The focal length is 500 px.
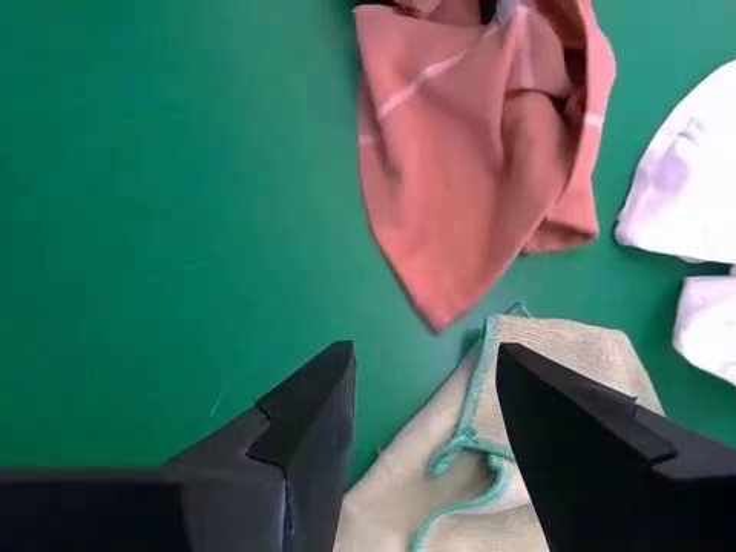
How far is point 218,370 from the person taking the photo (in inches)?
11.78

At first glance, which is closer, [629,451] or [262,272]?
[629,451]

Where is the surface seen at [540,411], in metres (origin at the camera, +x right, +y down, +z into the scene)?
(0.031, 0.024, 0.087)

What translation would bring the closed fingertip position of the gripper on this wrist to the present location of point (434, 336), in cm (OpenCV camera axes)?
(2.8, 1.9, 20.1)

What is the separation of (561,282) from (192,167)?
264 millimetres

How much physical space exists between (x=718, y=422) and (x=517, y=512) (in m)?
0.162

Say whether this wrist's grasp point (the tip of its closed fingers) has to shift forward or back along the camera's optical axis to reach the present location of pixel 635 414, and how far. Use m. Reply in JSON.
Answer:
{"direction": "back", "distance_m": 0.038}

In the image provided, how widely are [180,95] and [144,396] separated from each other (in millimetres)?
214

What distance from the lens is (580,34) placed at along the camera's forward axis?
1.184 feet

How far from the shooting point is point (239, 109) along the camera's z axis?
36.3cm

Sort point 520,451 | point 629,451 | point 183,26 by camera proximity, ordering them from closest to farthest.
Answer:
point 629,451
point 520,451
point 183,26

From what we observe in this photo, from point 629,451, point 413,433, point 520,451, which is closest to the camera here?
point 629,451

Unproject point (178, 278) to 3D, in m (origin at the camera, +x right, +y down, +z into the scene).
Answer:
(-0.121, 0.001, 0.320)

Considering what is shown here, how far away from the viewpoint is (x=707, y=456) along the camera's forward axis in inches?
2.33

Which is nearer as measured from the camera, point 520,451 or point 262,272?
point 520,451

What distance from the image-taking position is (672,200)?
325 mm

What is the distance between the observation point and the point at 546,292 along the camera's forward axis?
324 mm

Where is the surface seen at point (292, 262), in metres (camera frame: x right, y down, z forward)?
(-0.049, -0.008, 0.326)

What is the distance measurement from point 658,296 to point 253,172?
288mm

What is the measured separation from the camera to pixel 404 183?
0.346m

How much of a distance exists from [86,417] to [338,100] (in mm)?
266

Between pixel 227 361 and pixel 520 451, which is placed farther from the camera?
pixel 227 361

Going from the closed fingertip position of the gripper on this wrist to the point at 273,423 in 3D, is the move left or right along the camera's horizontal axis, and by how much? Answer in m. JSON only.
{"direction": "left", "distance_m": 0.027}

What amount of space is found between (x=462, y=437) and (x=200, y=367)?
158 millimetres

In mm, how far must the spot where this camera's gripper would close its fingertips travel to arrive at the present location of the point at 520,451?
25

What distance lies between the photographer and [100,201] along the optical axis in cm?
33.8

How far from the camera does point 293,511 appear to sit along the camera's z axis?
61 mm
